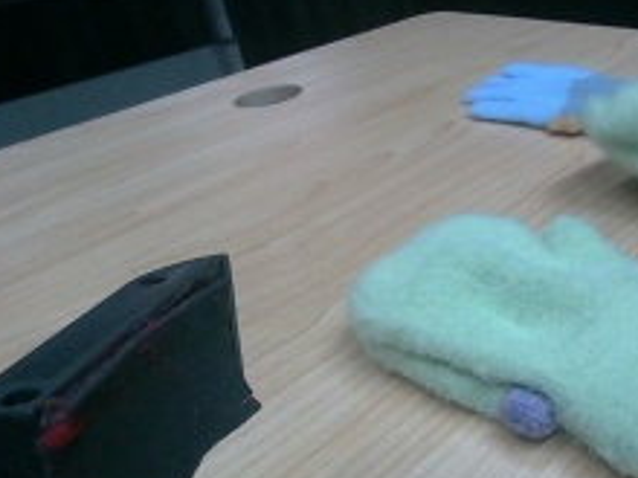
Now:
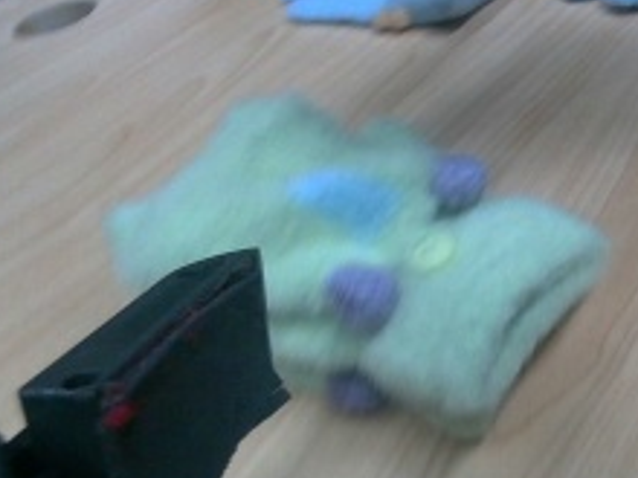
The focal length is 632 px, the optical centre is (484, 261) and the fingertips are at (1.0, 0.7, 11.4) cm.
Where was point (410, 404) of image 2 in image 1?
[588, 439]
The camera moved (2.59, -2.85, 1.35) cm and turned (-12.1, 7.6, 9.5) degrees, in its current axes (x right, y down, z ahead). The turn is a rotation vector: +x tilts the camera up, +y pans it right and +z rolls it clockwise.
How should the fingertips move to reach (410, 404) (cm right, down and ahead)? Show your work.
Match in image 1: (588, 439)
Lens distortion: small
Corrected for the turn = (588, 439) rotated by (12.1, -7.6, -9.5) degrees = (517, 288)
Parallax in y = 288 - 404 = -116 px
Pixels from centre = 288 - 261 = 27 px
Depth = (focal length * move down - pixels from centre * move ahead) / parallax = (632 * (-2.85) - 27 * 1.35) / (-116) = (-1801.2 - 36.45) / (-116) = -1837.65 / (-116) = 15.8 cm
Right of the camera = (x - centre x) * depth / focal length = (410 - 484) * 15.8 / 632 = -1.9 cm
Down from the camera = (y - centre y) * depth / focal length = (404 - 261) * 15.8 / 632 = 3.6 cm
From the fingertips = (right, down, depth) - fingertips = (-1.9, 3.6, 15.8) - (1.0, 0.7, 11.4) = (-2.9, 2.9, 4.4) cm
If I closed now, would that point be between the fingertips? no
